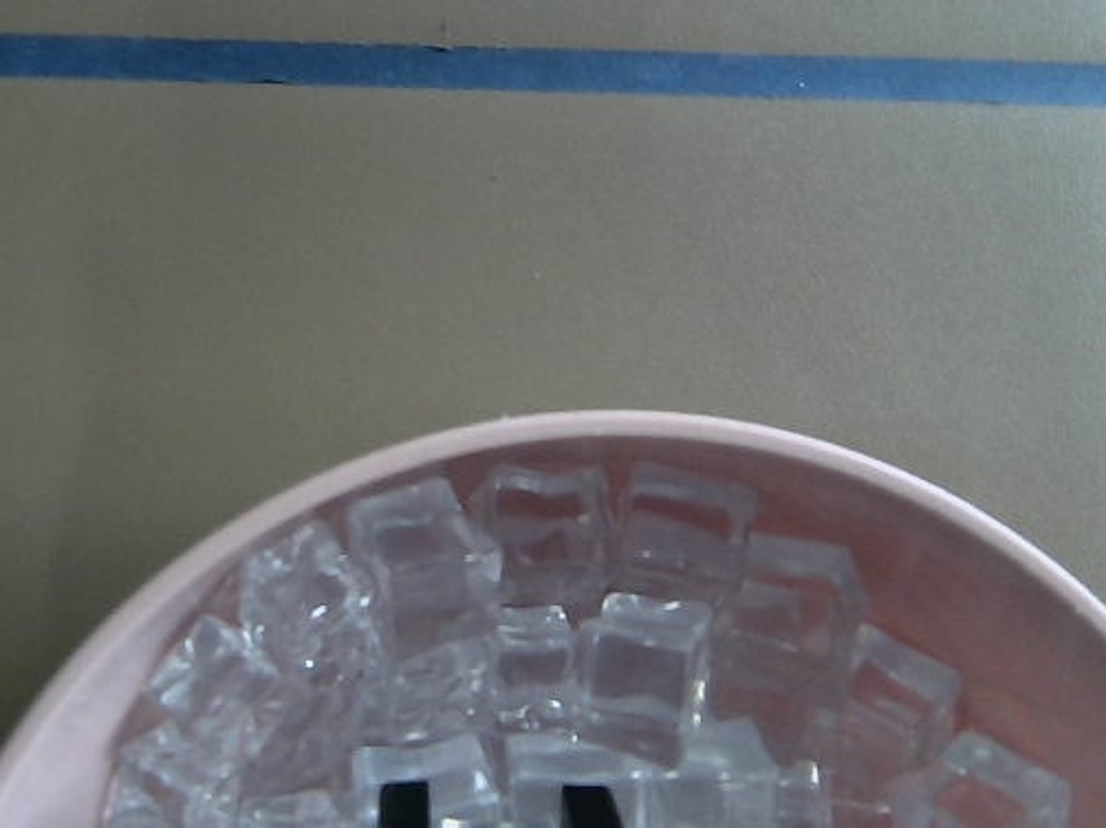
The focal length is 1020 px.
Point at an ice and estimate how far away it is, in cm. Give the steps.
Pixel: (648, 646)
Opposite edges: (632, 750), (650, 599)
Apparent span = sqrt((650 - 632)**2 + (750 - 599)**2) = 152 px
Physical span ~ 2.7 cm
Distance = focal length * physical span / apparent span = 1020 * 2.7 / 152 = 18.1 cm
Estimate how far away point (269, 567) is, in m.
0.182
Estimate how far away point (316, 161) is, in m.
0.240
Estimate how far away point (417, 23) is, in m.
0.240
